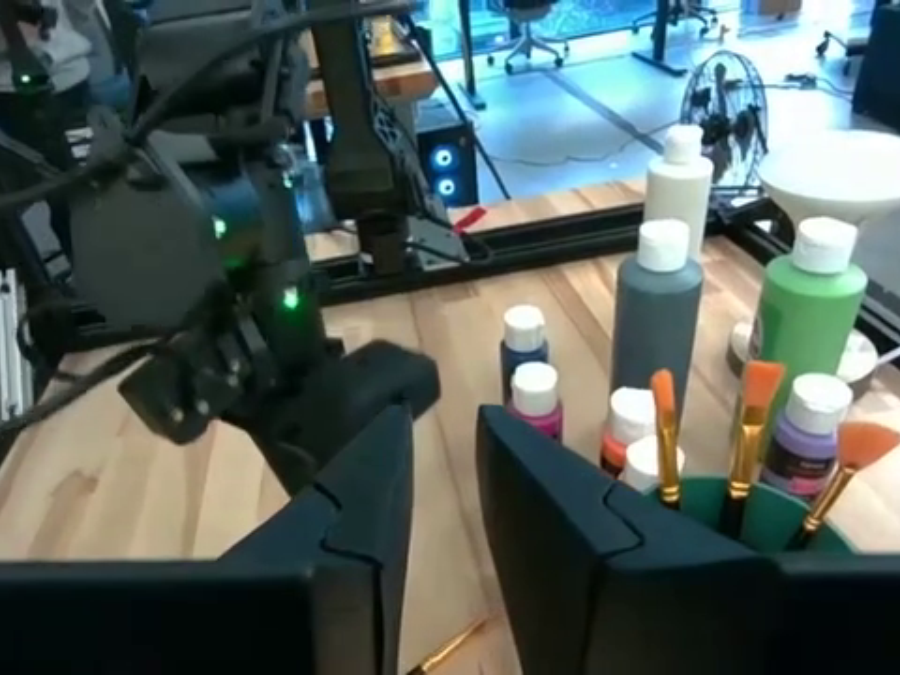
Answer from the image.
Q: How much approach distance remains between the fingertips and the tall green bottle at (810,297), in centimeters? Tell me briefly.
A: Close to 22.4 cm.
Q: Give the horizontal offset in the image from the fingertips to the tall green bottle at (810,297). Use centimeters. Tell me briefly.
A: Close to 21.7 cm right.
Q: Check: the teal cup at (773,514) lies to the left of the end effector?
A: No.
Q: Should the jaws be shifted right to match up with the brush at (870,439)?
A: Yes.
